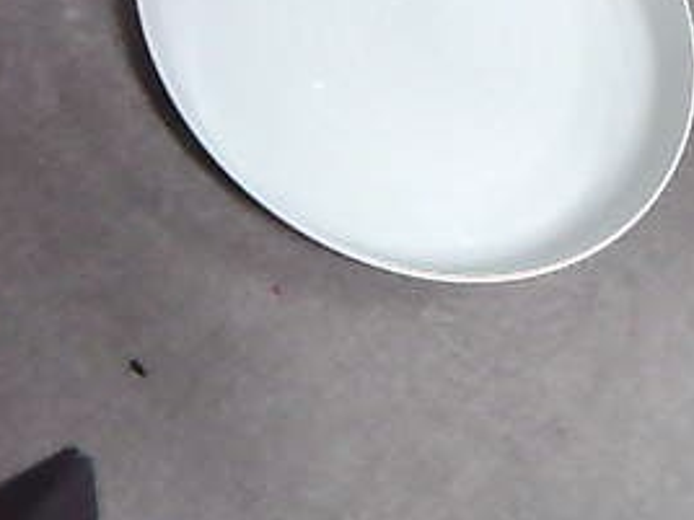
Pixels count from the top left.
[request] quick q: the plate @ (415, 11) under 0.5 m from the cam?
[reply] yes
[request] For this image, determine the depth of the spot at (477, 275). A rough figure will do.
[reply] 0.35 m or so.
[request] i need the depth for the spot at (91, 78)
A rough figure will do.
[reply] It's 0.35 m away.
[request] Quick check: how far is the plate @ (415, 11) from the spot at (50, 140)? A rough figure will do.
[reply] About 0.12 m, straight-line.
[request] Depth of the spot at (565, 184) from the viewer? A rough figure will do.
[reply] The depth is 0.38 m.
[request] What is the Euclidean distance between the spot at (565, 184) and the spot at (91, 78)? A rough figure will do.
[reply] Straight line: 0.15 m.
